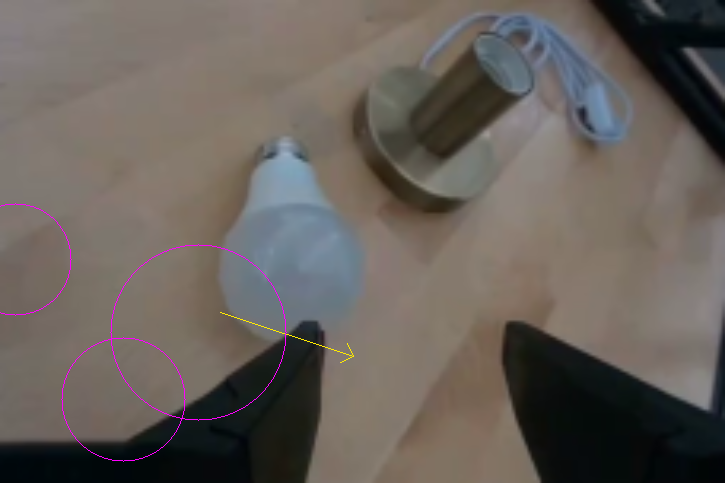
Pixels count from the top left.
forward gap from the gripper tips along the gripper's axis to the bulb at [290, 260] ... 5.7 centimetres
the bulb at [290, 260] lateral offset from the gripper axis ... 3.8 centimetres left
